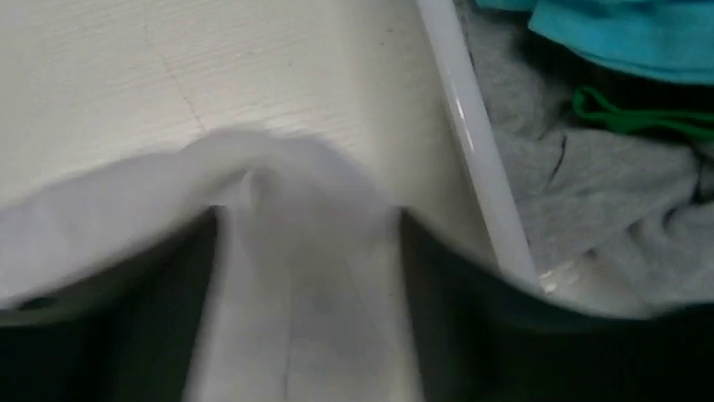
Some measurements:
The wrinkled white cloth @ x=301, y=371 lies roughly 0.156 m from the fingertips.
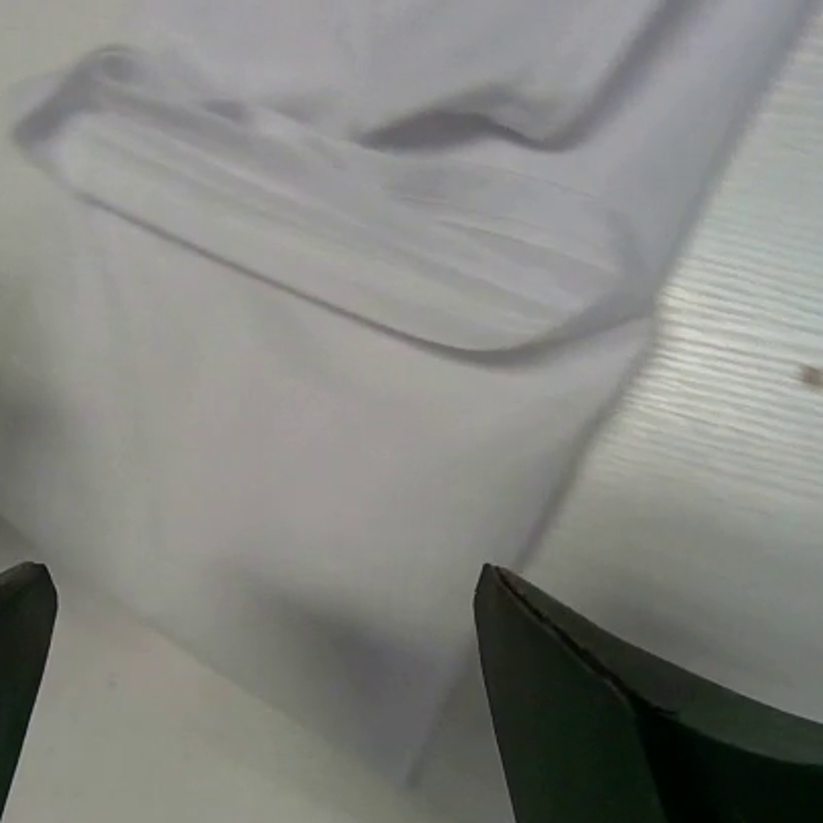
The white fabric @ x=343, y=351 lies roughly 0.132 m from the fingertips.
